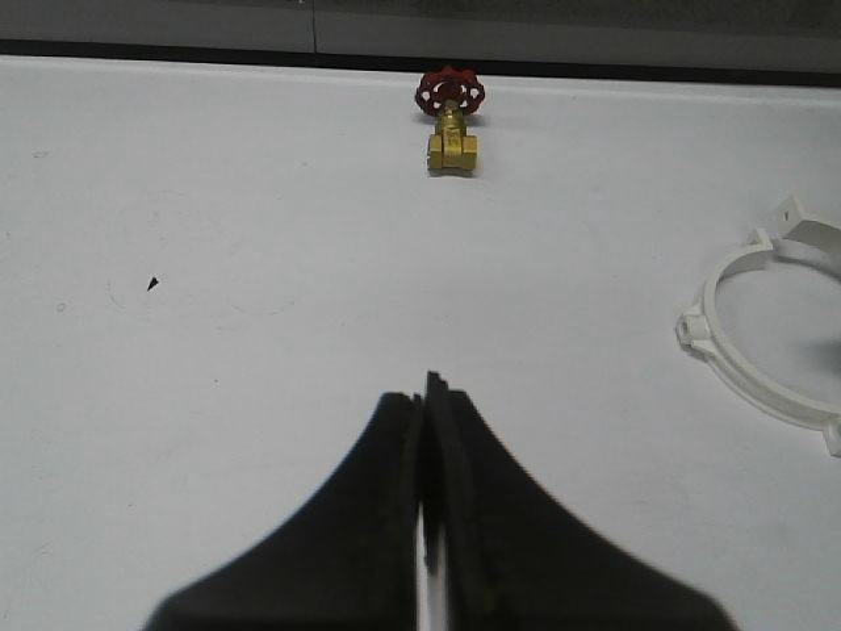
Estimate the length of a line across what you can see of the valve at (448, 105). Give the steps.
True size ≈ 7.3 cm
Opposite edges: (447, 168), (450, 68)
Size in the image = √((450 - 447)² + (168 - 68)²) = 100 px
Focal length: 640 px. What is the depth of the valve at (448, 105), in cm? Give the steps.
Distance from the camera = focal length × true size / size in the image = 640 × 7.3 / 100 = 46.7 cm
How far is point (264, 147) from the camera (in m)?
0.477
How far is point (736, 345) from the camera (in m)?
0.392
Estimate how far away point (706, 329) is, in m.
0.383
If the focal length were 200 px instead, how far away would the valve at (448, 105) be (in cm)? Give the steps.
Distance from the camera = focal length × true size / size in the image = 200 × 7.3 / 100 = 14.6 cm
